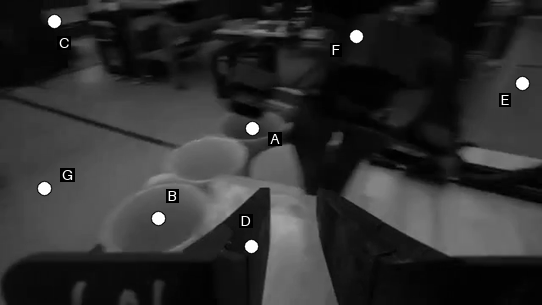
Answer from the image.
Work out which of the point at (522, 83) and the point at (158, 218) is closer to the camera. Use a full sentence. Looking at the point at (522, 83) and the point at (158, 218), the camera sits closer to the point at (158, 218).
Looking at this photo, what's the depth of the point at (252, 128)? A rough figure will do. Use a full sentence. The point at (252, 128) sits 0.4 m from the camera.
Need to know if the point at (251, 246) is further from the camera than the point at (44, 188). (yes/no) no
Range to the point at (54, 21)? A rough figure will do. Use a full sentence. From the viewpoint of this photo, the point at (54, 21) is 4.0 m away.
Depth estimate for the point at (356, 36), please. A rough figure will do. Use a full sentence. The camera depth at the point at (356, 36) is 0.2 m.
